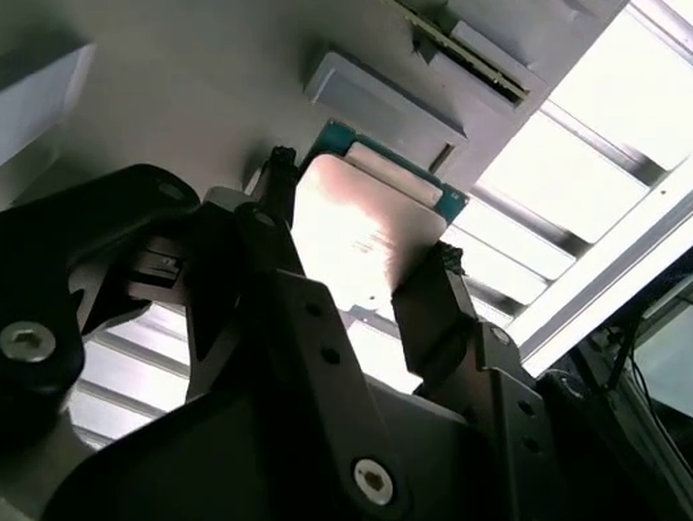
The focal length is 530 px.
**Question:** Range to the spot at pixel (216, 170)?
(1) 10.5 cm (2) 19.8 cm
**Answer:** 2

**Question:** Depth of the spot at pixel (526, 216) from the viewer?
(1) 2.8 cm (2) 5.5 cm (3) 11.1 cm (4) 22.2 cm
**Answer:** 4

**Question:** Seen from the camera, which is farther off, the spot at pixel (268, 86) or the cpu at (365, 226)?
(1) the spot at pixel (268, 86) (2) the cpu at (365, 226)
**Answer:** 1

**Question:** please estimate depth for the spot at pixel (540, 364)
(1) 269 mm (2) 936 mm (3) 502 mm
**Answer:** 1

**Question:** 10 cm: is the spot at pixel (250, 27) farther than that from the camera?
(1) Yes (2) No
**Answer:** 1

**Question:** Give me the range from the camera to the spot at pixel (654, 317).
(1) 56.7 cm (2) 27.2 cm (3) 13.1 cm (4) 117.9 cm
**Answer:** 4

